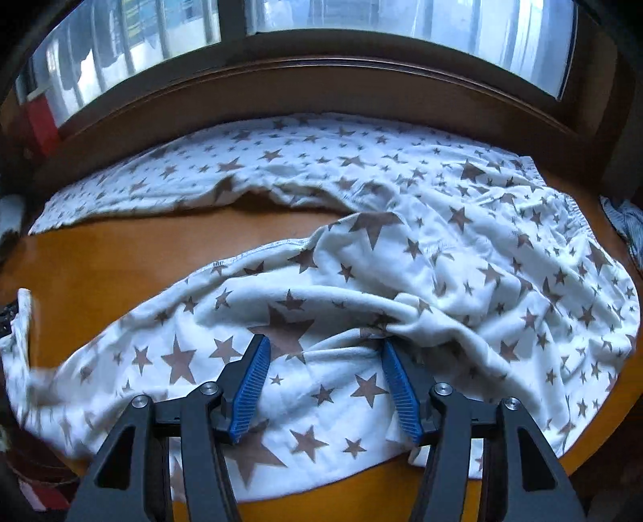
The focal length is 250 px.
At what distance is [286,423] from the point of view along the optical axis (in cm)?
9.7

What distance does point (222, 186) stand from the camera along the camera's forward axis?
17.9cm

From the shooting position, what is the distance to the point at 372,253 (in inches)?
4.88

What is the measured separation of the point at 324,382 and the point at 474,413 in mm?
66

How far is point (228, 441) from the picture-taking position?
64 mm

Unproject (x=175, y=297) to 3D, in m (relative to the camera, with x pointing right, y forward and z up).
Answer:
(-0.086, 0.126, -0.015)

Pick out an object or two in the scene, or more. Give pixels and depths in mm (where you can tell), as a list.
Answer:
- orange wooden table [121,257]: 157 mm
- striped cloth [627,217]

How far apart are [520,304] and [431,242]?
0.070m

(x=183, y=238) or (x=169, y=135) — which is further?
(x=169, y=135)

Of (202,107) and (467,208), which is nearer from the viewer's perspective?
(467,208)

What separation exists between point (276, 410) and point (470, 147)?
1.069 feet

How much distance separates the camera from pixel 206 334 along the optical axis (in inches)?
4.67

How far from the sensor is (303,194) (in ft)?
0.576

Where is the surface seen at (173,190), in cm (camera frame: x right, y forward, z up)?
(-14.0, 19.3, 7.7)

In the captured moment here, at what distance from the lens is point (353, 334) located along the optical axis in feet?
0.369

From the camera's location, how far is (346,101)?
263 millimetres

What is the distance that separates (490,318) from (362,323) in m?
0.075

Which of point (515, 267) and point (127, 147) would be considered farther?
point (127, 147)
